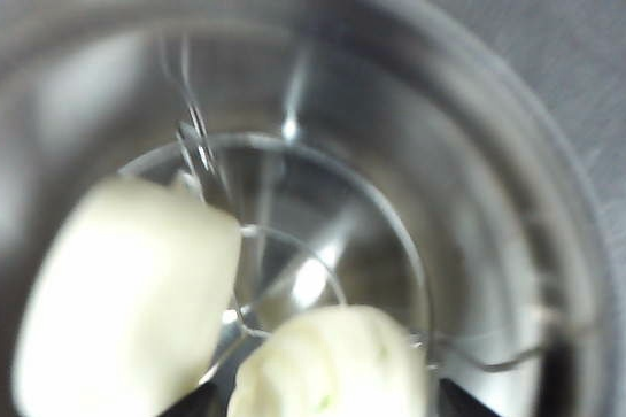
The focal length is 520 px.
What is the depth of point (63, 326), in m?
0.105
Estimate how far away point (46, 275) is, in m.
0.104
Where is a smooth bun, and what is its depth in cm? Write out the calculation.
Location: (124, 310)
Edges: (35, 281), (217, 342)
Size in pixels = √((217 - 35)² + (342 - 281)²) = 192 px
Real size ≈ 4.1 cm
Depth = focal length × real size / size in pixels = 520 × 4.1 / 192 = 11.1 cm
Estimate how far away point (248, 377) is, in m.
0.126
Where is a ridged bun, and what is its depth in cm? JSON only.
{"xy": [330, 414], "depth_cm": 11.7}
